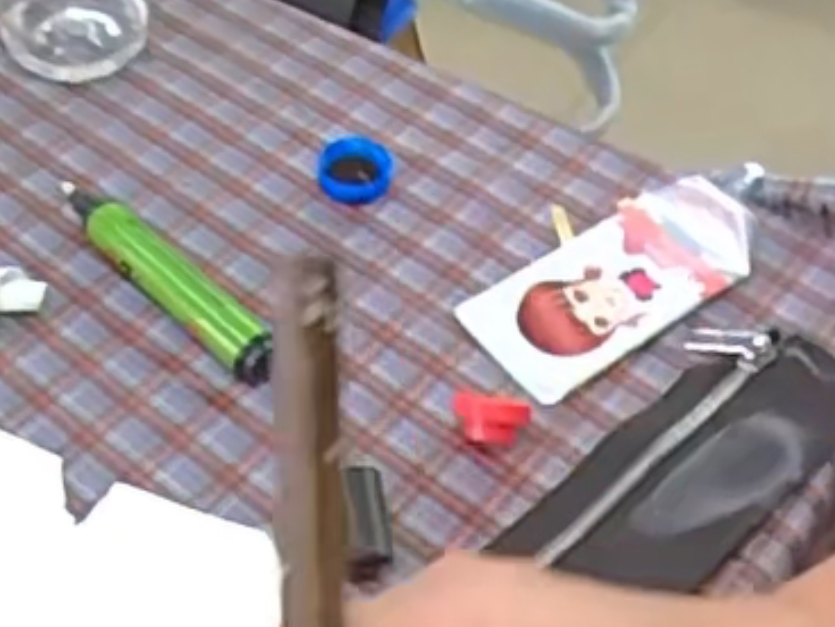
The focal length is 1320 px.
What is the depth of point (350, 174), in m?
0.53
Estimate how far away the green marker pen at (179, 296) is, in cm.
49.2
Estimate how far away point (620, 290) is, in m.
0.49
